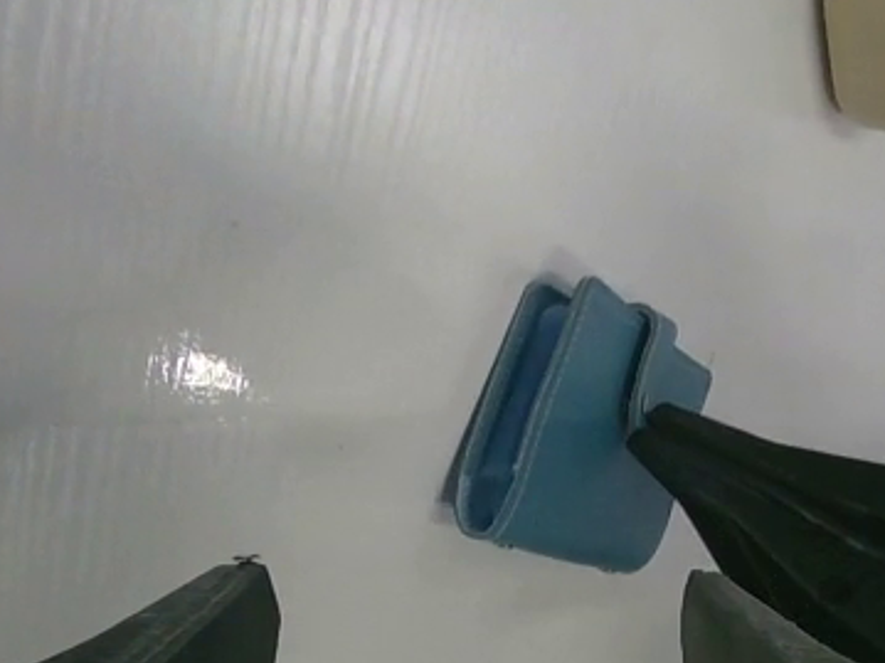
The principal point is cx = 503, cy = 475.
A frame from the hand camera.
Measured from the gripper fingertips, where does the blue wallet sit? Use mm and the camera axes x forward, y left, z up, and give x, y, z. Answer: (121, -18, 14)
